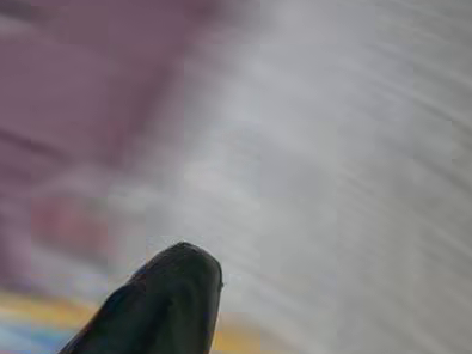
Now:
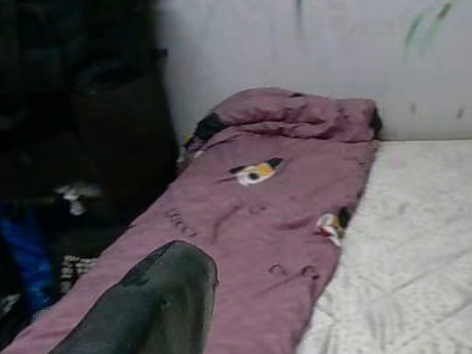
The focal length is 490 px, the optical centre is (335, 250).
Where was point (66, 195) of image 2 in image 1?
out of view
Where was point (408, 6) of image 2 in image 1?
out of view
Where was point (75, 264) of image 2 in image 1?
out of view
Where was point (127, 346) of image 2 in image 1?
on the gripper
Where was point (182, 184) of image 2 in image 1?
out of view
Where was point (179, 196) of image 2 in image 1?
out of view
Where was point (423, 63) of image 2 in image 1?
out of view
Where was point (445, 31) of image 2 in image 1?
out of view
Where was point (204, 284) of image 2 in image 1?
on the gripper
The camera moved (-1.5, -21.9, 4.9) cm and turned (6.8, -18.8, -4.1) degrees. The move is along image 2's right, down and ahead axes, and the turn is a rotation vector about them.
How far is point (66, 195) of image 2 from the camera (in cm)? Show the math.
In image 1: out of view, so can't triangulate
Estimated depth ≈ 115.7 cm
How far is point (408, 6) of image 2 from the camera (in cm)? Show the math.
In image 1: out of view, so can't triangulate
Estimated depth ≈ 116.3 cm
